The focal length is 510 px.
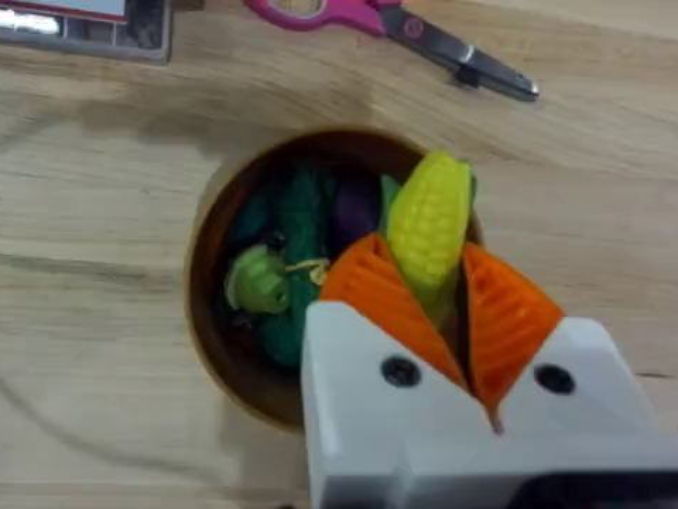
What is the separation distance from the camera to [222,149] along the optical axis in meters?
0.31

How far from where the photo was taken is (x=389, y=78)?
0.34 metres

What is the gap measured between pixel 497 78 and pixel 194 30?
0.20 m

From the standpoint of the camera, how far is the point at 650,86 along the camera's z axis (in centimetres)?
38.5

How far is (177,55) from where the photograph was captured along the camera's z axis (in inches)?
12.08

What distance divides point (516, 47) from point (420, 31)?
7.1 cm

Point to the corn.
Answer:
[430, 225]

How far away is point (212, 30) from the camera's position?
0.31 m

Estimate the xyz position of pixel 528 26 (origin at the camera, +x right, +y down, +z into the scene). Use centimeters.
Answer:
(12.8, -15.4, 36.3)

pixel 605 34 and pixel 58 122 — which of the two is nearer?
pixel 58 122

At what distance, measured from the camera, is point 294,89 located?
0.32 metres

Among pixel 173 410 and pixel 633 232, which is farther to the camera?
pixel 633 232

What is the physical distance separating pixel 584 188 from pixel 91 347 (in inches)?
13.31

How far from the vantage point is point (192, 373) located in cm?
30.4

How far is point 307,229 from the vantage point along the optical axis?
0.896 ft

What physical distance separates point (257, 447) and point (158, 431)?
6.1 cm

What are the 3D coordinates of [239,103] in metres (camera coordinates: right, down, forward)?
(-0.062, -0.093, 0.315)

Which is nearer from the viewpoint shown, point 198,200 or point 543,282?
point 198,200
